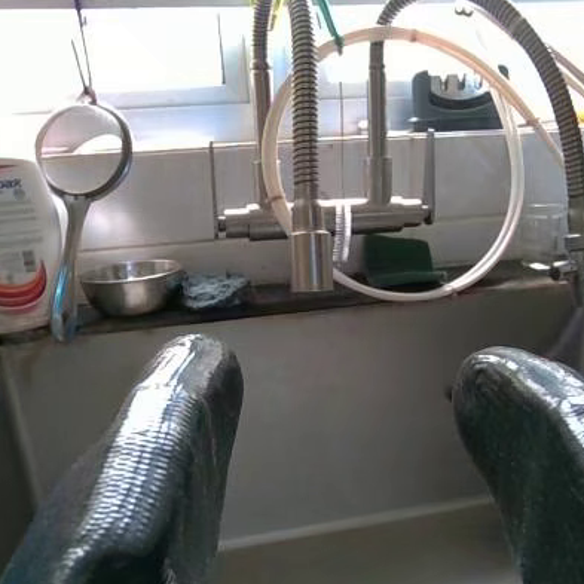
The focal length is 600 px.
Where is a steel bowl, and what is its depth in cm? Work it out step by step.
Position in the image: (122, 287)
Opposite edges: (84, 292), (179, 284)
Size in pixels = sqrt((179 - 84)**2 + (292 - 284)**2) = 95 px
Actual size ~ 7.3 cm
Distance from the camera = focal length * actual size / size in pixels = 600 * 7.3 / 95 = 46.1 cm
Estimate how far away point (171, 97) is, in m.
0.57
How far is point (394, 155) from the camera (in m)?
0.52
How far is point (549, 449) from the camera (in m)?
0.07
